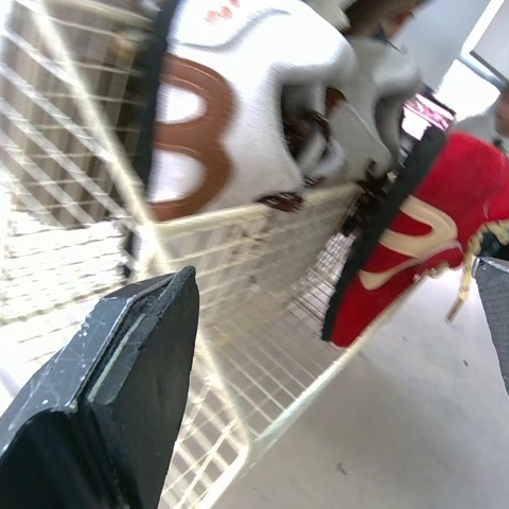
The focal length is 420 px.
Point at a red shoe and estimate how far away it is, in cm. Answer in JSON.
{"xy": [424, 232], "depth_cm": 24.1}
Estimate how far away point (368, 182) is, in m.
0.260
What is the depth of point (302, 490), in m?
0.235
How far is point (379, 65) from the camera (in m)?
0.238
